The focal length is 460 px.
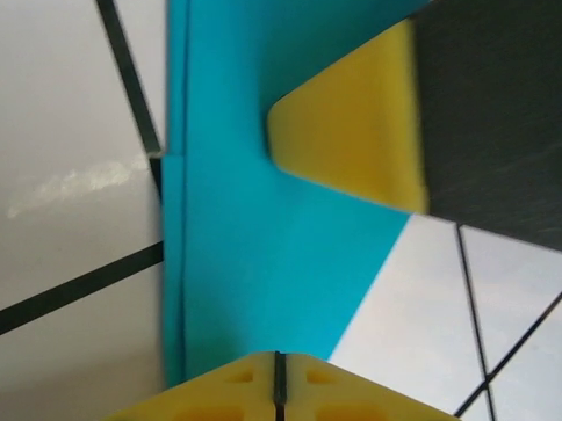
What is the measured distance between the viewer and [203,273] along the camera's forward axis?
100 millimetres

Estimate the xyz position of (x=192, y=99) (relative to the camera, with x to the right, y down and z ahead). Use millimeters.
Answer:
(-19, -24, 98)

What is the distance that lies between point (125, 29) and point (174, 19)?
0.011 m

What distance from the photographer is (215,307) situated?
103mm

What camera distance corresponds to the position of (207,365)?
10.1cm

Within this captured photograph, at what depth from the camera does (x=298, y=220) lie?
11.8 centimetres

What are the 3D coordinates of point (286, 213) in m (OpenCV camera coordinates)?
(0.001, 0.001, 0.115)

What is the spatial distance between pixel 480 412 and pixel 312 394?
134 millimetres

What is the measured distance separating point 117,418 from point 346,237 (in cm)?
7.8

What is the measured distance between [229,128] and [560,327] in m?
0.201

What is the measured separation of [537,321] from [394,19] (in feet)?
0.489

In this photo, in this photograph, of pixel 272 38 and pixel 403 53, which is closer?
pixel 403 53

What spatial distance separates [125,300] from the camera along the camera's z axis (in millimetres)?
90

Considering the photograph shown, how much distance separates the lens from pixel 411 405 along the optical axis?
70mm

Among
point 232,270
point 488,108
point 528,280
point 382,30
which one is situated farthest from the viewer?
point 528,280

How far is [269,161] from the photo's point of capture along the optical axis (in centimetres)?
11.1

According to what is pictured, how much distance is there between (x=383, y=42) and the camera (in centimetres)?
8.2

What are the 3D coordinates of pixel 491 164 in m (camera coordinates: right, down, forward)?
(0.037, -0.008, 0.081)

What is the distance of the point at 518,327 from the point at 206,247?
155 mm

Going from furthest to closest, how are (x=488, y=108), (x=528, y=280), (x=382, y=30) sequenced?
(x=528, y=280)
(x=382, y=30)
(x=488, y=108)

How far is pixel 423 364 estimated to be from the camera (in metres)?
0.152

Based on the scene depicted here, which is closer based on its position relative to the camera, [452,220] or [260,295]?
[452,220]

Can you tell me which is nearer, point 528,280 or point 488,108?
point 488,108
